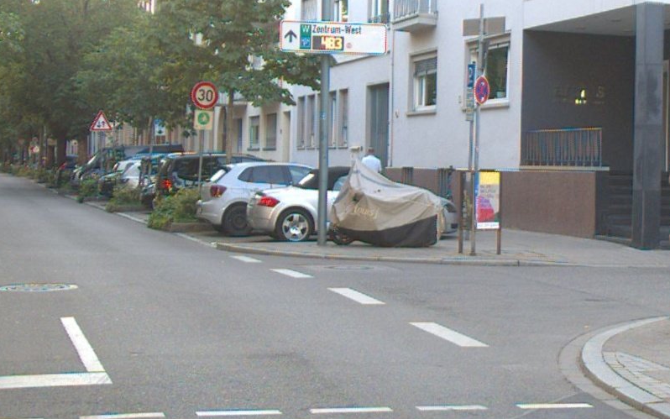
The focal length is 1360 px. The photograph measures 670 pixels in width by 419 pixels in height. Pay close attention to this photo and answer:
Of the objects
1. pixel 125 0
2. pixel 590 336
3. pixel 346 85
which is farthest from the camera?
pixel 125 0

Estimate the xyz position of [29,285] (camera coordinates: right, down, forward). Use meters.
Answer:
(-3.44, 0.81, 15.67)

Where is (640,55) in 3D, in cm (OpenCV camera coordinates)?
(524, -252, 2294)

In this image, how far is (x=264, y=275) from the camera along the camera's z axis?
1685 cm

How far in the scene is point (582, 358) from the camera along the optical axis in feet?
34.5

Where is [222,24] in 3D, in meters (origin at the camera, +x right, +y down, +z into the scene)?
(-2.39, -3.77, 29.17)

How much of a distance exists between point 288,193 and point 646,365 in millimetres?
15266

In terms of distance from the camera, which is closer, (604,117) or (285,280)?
(285,280)

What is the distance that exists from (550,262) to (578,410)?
39.1ft

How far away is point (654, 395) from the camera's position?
8.83 m

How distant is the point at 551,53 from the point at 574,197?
3861 mm

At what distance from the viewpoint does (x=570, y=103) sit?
2819cm

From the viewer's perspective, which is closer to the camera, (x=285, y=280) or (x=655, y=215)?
(x=285, y=280)

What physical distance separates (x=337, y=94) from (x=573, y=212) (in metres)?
17.9

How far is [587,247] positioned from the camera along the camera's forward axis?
22.8 meters

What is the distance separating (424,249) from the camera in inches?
859

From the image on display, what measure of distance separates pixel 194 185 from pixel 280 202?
8.04 metres

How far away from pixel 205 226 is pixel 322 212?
473cm

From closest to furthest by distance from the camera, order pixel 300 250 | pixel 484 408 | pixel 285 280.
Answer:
pixel 484 408 < pixel 285 280 < pixel 300 250

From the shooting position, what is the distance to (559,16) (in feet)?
86.0

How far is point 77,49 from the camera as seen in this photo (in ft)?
209

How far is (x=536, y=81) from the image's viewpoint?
27997 millimetres

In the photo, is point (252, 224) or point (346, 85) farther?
point (346, 85)
